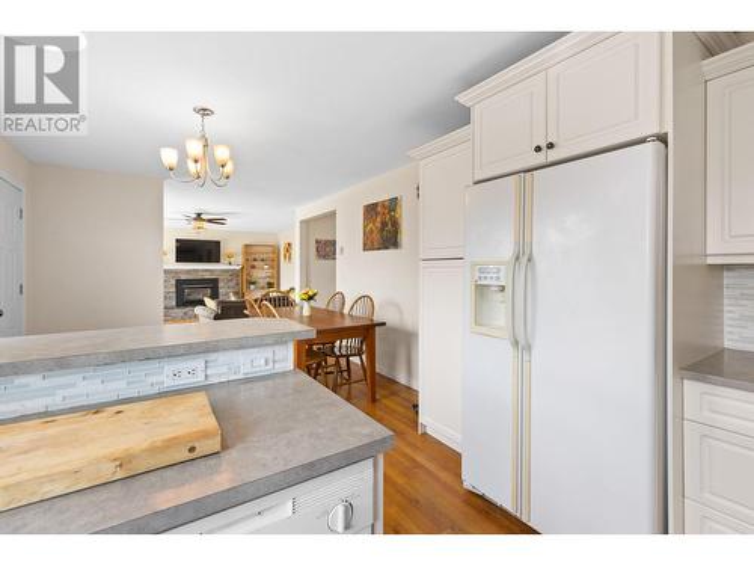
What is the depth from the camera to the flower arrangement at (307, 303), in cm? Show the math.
Edge pixels: (311, 289), (302, 315)
Actual span across the line of sight: about 30.0 cm
Span in pixels = sqrt((311 - 302)^2 + (315 - 289)^2) = 28 px
Focal length: about 350 px
Distance from the camera = focal length * actual span / span in pixels = 350 * 30.0 / 28 = 375.0 cm
